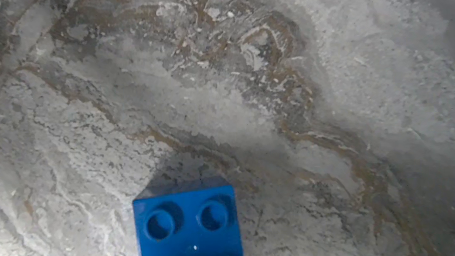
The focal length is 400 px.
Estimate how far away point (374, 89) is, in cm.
14.4
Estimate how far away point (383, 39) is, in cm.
14.4
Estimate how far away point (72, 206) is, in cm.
14.5
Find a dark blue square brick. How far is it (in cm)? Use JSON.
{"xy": [189, 239], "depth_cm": 10.5}
